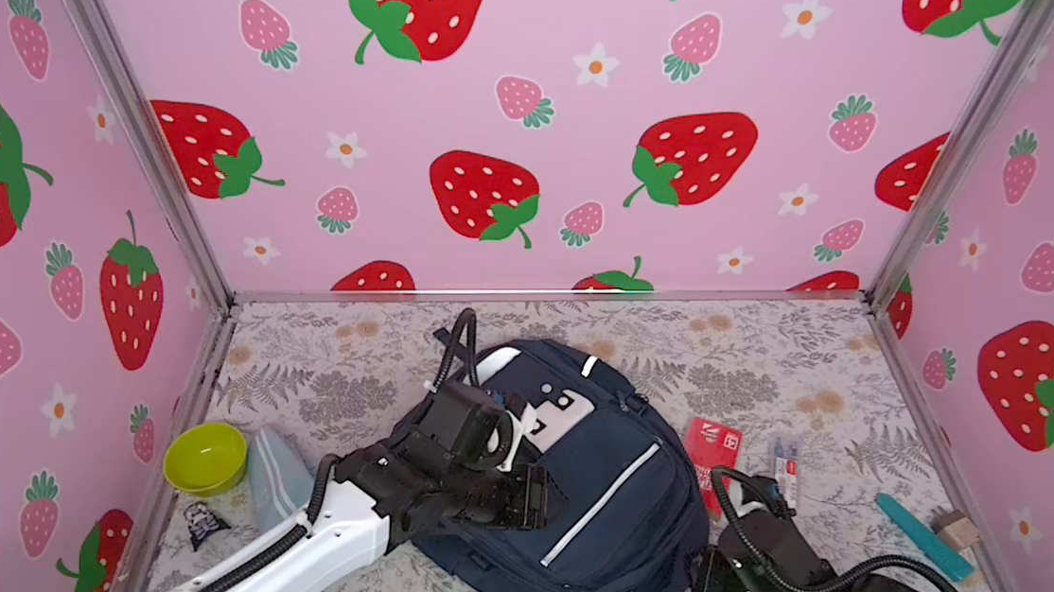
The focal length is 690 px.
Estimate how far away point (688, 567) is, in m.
0.79
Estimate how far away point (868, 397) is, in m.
1.11
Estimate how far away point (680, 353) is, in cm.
116.8
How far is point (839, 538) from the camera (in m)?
0.95
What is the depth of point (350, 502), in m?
0.55
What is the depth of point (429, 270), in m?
1.25
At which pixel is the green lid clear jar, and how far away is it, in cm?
(222, 456), 99.5 cm
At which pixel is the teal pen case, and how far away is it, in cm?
(901, 515), 96.9 cm
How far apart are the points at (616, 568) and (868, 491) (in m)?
0.41
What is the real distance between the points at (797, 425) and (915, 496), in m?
0.19
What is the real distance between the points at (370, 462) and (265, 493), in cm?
43.0
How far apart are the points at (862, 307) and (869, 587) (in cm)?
79.9
